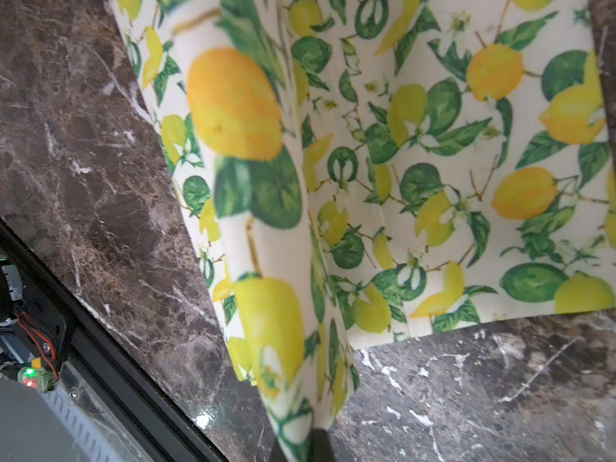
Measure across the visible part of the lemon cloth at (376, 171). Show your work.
True size ~ 23.6 cm
Opposite edges: (189, 233), (601, 97)
Apparent size = sqrt((601 - 189)**2 + (233 - 97)**2) = 434 px
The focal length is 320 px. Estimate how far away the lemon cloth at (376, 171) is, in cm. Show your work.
Depth = focal length * true size / apparent size = 320 * 23.6 / 434 = 17.4 cm
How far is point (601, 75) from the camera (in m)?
0.14
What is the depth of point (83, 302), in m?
0.31
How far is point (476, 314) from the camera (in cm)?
16.4
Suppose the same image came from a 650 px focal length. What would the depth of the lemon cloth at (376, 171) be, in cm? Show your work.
Depth = focal length * true size / apparent size = 650 * 23.6 / 434 = 35.3 cm
